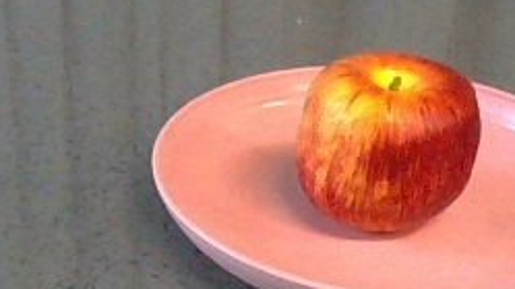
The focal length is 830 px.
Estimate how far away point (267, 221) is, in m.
0.34
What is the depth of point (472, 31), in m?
0.58
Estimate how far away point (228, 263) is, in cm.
28.6
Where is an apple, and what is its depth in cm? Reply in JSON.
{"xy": [389, 143], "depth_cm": 29.5}
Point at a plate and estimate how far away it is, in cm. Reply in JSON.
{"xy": [232, 186], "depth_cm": 35.7}
